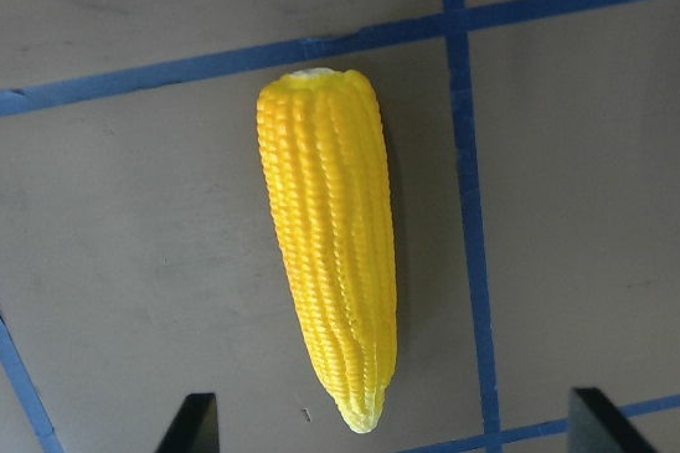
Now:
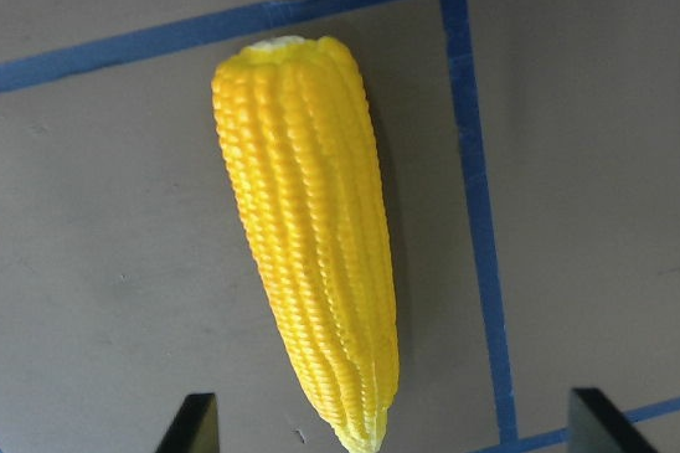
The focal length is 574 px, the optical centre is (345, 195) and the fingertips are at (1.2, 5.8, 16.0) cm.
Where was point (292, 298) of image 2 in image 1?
[310, 282]
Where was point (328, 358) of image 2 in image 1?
[337, 336]
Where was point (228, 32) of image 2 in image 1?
[271, 62]
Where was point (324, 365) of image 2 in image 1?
[333, 342]
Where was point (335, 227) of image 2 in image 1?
[350, 224]
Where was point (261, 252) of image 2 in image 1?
[287, 243]
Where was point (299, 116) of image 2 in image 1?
[327, 132]
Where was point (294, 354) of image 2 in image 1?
[308, 332]
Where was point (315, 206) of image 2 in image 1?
[335, 206]
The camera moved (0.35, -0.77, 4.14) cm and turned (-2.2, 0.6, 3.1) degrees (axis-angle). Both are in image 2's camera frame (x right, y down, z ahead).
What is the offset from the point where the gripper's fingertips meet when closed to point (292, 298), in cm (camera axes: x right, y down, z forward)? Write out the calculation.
Same point in image 1: (310, 282)
Lens distortion: small
Without the rotation = (310, 282) rotated by (2.2, -0.6, -3.1) degrees = (308, 262)
Shift in y = 262 - 298 = -36 px
Pixels from centre = 262 - 195 = 67 px
Depth = (focal length × move down - pixels from centre × move ahead) / shift = (574 × (-0.77) - 67 × 4.14) / (-36) = (-441.98 - 277.38) / (-36) = -719.36 / (-36) = 20.0 cm
Right of the camera = (x - centre x) × depth / focal length = (292 - 345) × 20.0 / 574 = -1.8 cm
Down from the camera = (y - centre y) × depth / focal length = (298 - 195) × 20.0 / 574 = 3.6 cm
Offset = (right, down, depth) - fingertips = (-1.8, 3.6, 20.0) - (1.2, 5.8, 16.0) = (-3.0, -2.2, 4.0) cm
Between the fingers? no
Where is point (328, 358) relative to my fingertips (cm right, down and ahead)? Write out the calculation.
Same point in image 1: (337, 336)
Lens distortion: small
Without the rotation = (337, 336) rotated by (2.2, -0.6, -3.1) degrees = (338, 313)
Shift in y = 313 - 358 = -45 px
Pixels from centre = 313 - 195 = 118 px
Depth = (focal length × move down - pixels from centre × move ahead) / shift = (574 × (-0.77) - 118 × 4.14) / (-45) = (-441.98 - 488.52) / (-45) = -930.5 / (-45) = 20.7 cm
Right of the camera = (x - centre x) × depth / focal length = (328 - 345) × 20.7 / 574 = -0.6 cm
Down from the camera = (y - centre y) × depth / focal length = (358 - 195) × 20.7 / 574 = 5.9 cm
Offset = (right, down, depth) - fingertips = (-0.6, 5.9, 20.7) - (1.2, 5.8, 16.0) = (-1.8, 0.1, 4.7) cm
Between the fingers? no
